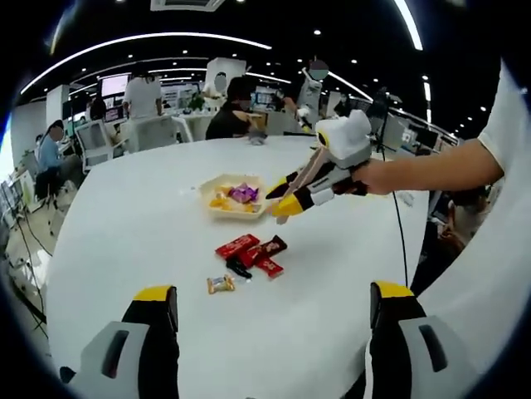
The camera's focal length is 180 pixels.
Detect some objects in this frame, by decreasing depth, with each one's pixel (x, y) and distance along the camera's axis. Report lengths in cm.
1. white office chair: [148, 134]; 115.8 cm
2. white office chair: [182, 127]; 94.2 cm
3. purple candy wrapper: [244, 194]; 47.7 cm
4. beige tray: [207, 190]; 46.6 cm
5. yellow candy wrapper: [225, 190]; 46.4 cm
6. yellow candy wrapper: [216, 203]; 42.7 cm
7. red candy bar: [247, 241]; 33.3 cm
8. red candy bar: [249, 258]; 30.2 cm
9. black candy wrapper: [233, 263]; 28.8 cm
10. red candy bar: [273, 270]; 28.3 cm
11. gold candy wrapper: [225, 283]; 25.1 cm

